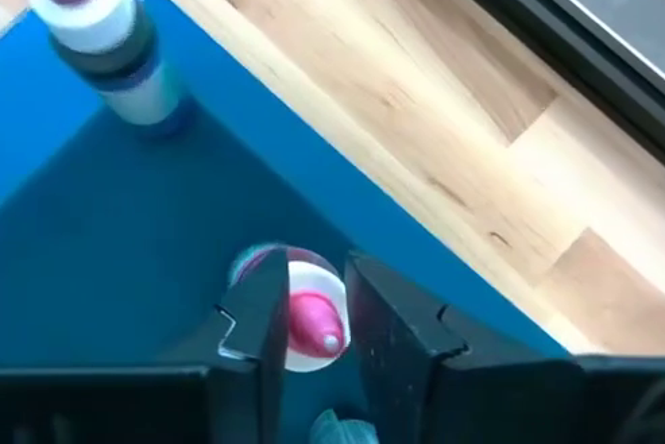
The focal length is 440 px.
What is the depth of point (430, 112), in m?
0.23
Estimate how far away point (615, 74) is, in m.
0.22
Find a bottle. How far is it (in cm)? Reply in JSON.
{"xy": [89, 7], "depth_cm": 12.8}
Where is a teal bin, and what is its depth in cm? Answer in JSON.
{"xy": [53, 234], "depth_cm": 20.9}
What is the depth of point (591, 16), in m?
0.23
